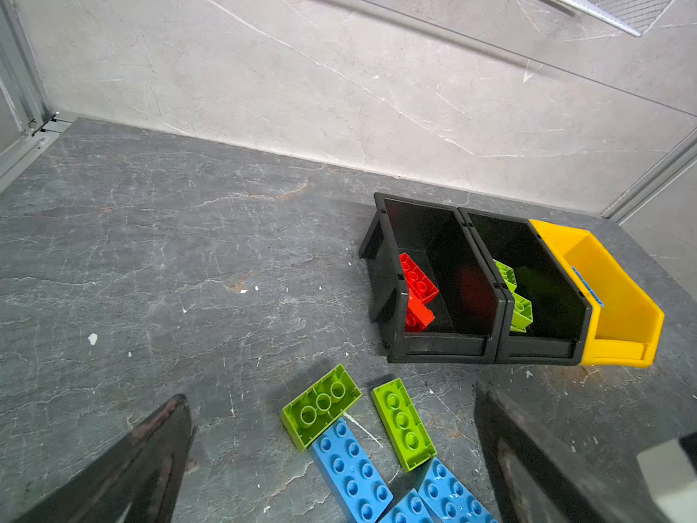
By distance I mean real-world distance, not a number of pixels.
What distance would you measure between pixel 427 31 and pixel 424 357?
43.1 centimetres

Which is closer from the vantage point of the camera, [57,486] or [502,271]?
[57,486]

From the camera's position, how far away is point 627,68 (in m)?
0.511

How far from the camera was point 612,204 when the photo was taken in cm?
74.9

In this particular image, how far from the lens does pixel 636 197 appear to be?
718 mm

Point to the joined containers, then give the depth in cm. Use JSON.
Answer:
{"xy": [440, 353], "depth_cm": 30.4}

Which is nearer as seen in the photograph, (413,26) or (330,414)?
(330,414)

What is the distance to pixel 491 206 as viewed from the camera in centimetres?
58.9

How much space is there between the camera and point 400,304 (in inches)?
10.89

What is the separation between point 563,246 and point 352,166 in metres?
0.375

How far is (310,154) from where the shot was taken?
53.8 centimetres

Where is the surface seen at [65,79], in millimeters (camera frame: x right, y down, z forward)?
(-419, -251, 405)

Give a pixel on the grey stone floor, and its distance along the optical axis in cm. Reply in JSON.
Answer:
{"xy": [146, 271], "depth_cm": 29.7}

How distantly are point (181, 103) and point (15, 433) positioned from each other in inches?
16.91

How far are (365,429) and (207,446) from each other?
13.1 cm

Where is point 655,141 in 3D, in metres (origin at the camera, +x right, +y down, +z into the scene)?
(0.647, -0.237, 0.633)

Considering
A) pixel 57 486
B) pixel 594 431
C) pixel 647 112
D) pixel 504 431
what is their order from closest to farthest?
pixel 504 431 → pixel 57 486 → pixel 594 431 → pixel 647 112

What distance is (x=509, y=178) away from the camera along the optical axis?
0.645 m

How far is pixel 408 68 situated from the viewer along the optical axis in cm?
46.0
